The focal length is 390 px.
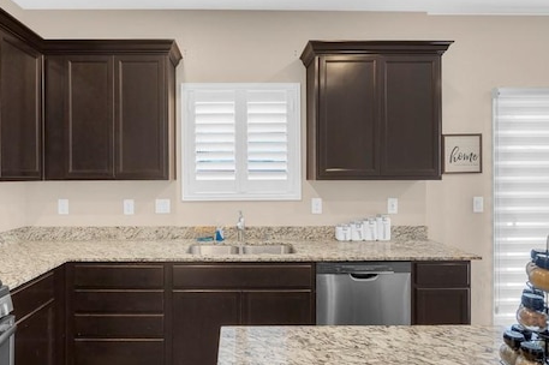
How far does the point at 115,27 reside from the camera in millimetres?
3197

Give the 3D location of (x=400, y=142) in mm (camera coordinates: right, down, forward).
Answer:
(950, -308, 3042)

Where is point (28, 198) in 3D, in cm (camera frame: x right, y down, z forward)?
(-209, 14, 311)

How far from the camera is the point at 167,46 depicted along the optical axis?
2.84 metres

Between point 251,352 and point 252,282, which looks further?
point 252,282

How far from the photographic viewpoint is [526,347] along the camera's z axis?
0.99m

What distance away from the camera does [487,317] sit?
3.48 metres

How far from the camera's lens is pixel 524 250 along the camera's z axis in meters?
3.52

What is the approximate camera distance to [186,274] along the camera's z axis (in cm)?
259

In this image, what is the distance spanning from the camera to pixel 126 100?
112 inches

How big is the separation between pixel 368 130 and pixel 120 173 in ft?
6.29

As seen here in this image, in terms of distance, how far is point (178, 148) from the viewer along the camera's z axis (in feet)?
10.6

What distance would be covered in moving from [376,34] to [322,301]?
2297 millimetres

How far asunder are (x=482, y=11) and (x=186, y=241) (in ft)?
10.5

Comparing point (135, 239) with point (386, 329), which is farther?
point (135, 239)

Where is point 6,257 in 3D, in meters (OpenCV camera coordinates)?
(-1.79, 0.50, 2.43)

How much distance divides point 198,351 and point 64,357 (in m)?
0.90

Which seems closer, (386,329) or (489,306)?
(386,329)

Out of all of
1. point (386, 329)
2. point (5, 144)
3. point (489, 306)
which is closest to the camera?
point (386, 329)

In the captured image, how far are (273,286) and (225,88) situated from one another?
168cm

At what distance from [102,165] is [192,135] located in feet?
2.56

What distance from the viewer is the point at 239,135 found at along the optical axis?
10.8ft

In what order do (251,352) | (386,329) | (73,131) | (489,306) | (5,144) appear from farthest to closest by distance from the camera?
(489,306) → (73,131) → (5,144) → (386,329) → (251,352)
